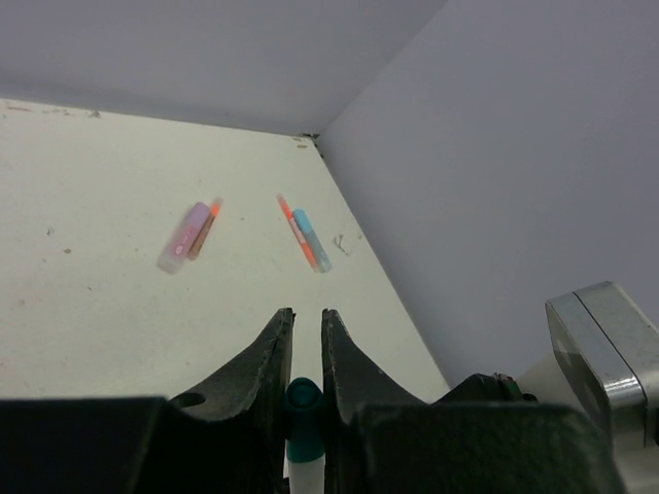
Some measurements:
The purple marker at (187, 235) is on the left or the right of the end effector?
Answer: For the purple marker at (187, 235), it's left.
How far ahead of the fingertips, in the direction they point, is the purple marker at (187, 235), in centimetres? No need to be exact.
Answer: The purple marker at (187, 235): 28 centimetres.
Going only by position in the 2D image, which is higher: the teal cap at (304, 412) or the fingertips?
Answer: In the 2D image, the fingertips appear higher than the teal cap at (304, 412).
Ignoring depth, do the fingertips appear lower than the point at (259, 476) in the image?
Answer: No.
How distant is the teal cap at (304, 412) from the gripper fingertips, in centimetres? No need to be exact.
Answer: 4 centimetres away.
